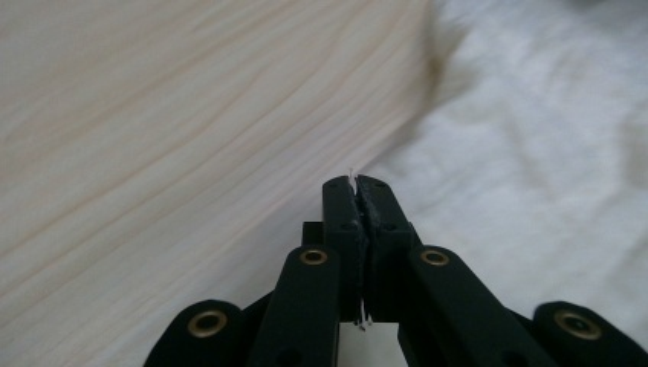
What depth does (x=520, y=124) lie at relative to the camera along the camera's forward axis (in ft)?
0.51

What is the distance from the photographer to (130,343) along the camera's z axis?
0.368 feet

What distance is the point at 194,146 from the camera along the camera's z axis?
147 mm

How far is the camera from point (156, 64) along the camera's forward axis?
167mm

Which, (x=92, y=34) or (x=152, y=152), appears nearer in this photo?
(x=152, y=152)

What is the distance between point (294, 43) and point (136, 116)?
0.282 feet

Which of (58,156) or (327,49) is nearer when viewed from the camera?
(58,156)

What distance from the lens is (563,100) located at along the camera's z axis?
0.531 feet

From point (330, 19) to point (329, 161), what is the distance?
0.09m

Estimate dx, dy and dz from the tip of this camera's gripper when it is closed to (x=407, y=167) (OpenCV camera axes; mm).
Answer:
(26, -15, 30)

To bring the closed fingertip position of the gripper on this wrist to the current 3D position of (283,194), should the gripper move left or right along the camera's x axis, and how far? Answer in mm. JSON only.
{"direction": "left", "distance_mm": 26}

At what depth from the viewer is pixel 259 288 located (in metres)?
0.12

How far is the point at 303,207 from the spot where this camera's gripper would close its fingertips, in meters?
0.03

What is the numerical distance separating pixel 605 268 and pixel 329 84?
13.8 cm

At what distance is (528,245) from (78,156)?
0.19 meters

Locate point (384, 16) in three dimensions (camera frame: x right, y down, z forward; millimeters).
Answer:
(34, -95, 186)

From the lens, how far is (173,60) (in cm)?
16.8

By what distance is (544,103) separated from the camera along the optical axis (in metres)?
0.16

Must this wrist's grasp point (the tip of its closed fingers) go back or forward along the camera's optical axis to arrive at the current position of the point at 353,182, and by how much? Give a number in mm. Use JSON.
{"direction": "forward", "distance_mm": 26}

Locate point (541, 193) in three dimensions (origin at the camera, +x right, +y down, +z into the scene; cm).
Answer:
(9.2, 0.4, 13.9)

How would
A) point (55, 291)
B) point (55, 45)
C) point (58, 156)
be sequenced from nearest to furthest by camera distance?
point (55, 291), point (58, 156), point (55, 45)

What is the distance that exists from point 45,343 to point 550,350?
14.6 centimetres

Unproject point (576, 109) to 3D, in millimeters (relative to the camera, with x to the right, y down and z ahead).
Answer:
(122, -36, 159)

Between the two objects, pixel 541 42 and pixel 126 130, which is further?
pixel 541 42

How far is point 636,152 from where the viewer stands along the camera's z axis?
14.9 centimetres

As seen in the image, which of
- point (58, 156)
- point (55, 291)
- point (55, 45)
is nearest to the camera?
point (55, 291)

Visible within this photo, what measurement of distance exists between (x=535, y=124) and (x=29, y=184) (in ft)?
0.74
